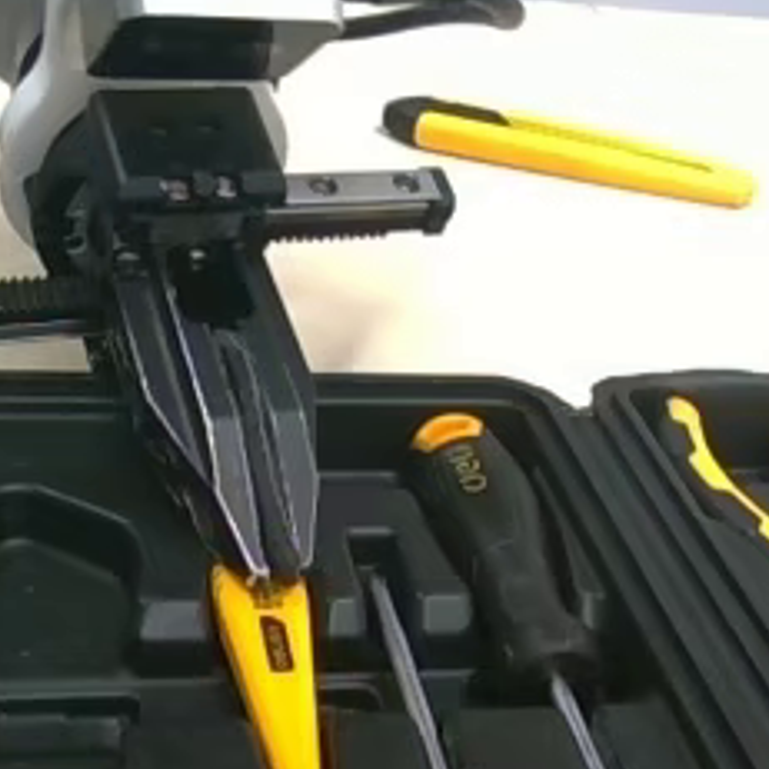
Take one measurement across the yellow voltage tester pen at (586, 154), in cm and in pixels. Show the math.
Physical size ≈ 14.8 cm
Edges: (383, 114), (752, 188)
Size in pixels = √((752 - 383)² + (188 - 114)²) = 376 px
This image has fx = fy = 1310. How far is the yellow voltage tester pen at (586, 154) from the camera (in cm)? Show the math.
Distance = focal length × physical size / size in pixels = 1310 × 14.8 / 376 = 51.6 cm
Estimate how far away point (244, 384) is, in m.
0.26
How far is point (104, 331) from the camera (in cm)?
28.1
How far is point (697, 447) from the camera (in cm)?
30.1
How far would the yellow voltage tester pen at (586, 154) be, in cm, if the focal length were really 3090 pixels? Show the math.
Distance = focal length × physical size / size in pixels = 3090 × 14.8 / 376 = 121.6 cm
